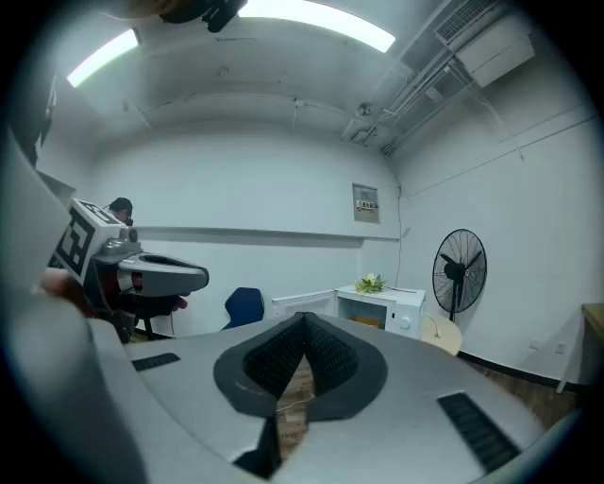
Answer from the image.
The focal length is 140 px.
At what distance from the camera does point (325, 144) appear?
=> Point (325, 144) sits about 6.2 feet away.
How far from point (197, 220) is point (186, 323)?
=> Somewhere around 4.0 feet.
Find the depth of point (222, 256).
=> 4.9 feet or so.
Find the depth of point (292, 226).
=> I'd say 5.3 feet.
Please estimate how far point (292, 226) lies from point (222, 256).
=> ~2.9 feet
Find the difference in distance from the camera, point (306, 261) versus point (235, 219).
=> Point (306, 261) is 1.0 feet farther back.
